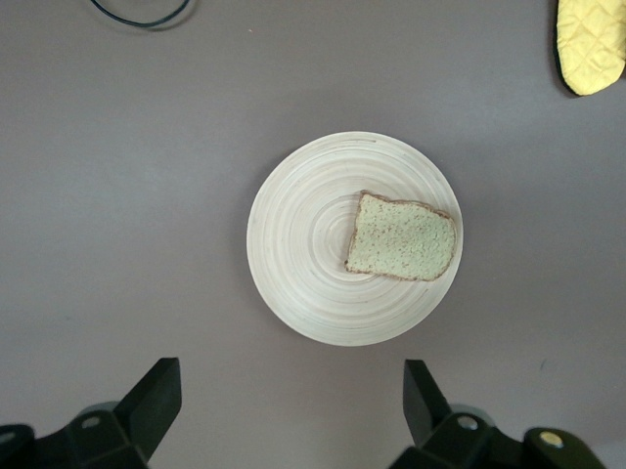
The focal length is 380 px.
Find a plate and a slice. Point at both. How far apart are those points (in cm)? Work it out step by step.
Plate: pixel (300, 224), depth ≈ 53.9 cm
Slice: pixel (403, 239), depth ≈ 53.0 cm
Difference in the image plane ≈ 14.5 cm
Depth difference = 53.9 - 53.0 = 0.9 cm
Distance = sqrt(difference in the image plane^2 + depth difference^2) = sqrt(14.5^2 + 0.9^2) = 14.5 cm
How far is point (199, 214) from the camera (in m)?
0.546
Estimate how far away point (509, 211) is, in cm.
57.3
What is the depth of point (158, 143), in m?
0.524
